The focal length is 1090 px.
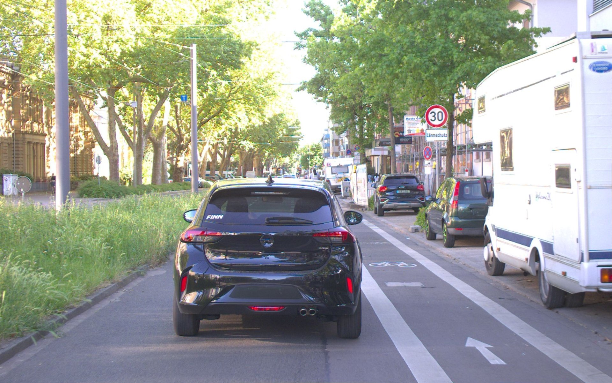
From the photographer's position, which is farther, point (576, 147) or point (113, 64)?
point (113, 64)

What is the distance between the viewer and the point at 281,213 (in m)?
9.39

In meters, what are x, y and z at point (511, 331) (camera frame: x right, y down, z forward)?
(2.16, 1.48, 11.37)

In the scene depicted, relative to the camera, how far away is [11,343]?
9.03 m

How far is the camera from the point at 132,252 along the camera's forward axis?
1587 cm

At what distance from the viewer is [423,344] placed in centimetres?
1044

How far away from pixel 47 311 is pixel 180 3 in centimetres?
6716

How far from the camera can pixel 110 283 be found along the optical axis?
1340 cm

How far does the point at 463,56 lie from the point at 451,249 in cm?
610

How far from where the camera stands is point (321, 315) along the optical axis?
889 cm

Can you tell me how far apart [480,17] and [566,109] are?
16.2m

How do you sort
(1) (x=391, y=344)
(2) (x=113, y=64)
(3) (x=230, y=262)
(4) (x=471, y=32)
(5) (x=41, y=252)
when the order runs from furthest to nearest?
(2) (x=113, y=64) > (4) (x=471, y=32) > (5) (x=41, y=252) > (1) (x=391, y=344) > (3) (x=230, y=262)

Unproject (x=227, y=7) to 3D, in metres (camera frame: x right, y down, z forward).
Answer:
(-5.35, -12.56, 76.71)

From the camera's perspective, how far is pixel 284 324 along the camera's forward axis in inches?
353

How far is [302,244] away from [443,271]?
364 inches

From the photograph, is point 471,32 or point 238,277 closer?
point 238,277

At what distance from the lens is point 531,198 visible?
12939 mm

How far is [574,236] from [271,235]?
3.42 meters

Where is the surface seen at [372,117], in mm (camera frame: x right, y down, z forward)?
(4065, -4134, 64997)

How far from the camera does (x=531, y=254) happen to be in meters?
13.1

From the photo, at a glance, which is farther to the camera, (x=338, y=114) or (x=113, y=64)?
(x=113, y=64)

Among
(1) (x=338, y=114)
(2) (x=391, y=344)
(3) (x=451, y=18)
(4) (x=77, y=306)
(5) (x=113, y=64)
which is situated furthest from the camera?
(5) (x=113, y=64)

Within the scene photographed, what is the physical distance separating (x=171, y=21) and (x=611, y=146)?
2700 inches
